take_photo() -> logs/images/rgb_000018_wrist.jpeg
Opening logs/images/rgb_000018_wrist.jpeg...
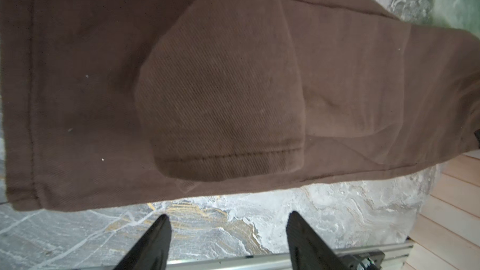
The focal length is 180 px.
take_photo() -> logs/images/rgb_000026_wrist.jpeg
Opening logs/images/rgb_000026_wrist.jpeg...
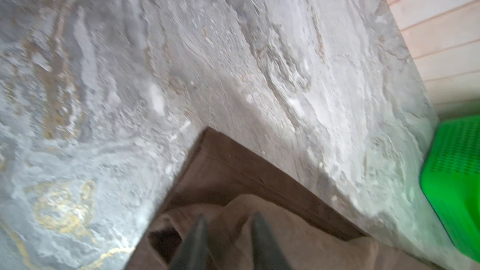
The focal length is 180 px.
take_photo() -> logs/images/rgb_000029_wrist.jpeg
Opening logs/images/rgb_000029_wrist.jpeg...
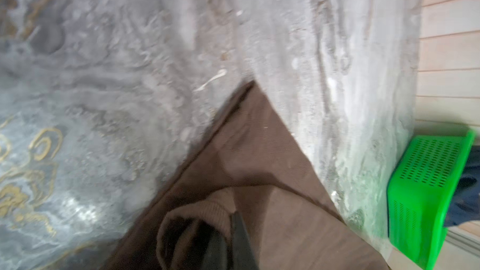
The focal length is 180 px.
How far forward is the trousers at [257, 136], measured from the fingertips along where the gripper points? 0.077 metres
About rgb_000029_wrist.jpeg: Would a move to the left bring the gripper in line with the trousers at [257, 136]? no
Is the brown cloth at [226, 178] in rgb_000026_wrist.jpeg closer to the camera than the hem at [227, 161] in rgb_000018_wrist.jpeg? no
